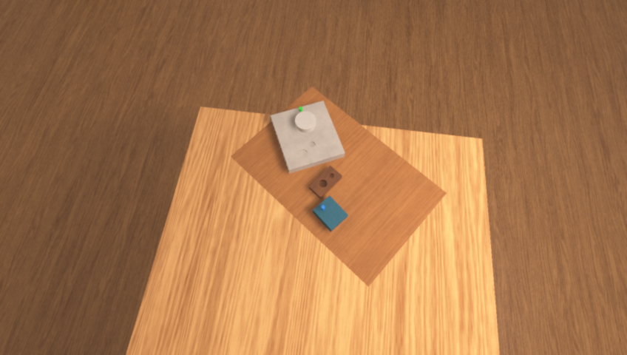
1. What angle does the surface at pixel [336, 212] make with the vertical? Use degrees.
90 deg
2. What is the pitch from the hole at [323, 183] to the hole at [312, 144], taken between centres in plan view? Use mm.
102 millimetres
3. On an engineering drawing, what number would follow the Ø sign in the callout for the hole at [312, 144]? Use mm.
15 millimetres
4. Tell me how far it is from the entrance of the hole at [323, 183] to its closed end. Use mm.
10 millimetres
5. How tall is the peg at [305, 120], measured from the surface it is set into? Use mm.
16 millimetres
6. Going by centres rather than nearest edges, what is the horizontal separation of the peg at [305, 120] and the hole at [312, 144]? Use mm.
60 millimetres
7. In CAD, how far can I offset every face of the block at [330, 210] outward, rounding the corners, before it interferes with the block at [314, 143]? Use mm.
89 millimetres
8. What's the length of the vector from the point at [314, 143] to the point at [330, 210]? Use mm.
174 millimetres
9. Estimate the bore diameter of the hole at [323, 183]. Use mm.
19 millimetres
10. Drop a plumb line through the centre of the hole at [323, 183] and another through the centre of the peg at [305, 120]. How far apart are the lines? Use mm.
162 millimetres
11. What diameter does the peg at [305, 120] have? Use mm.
52 millimetres
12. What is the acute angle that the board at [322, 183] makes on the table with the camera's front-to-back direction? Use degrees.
42 deg
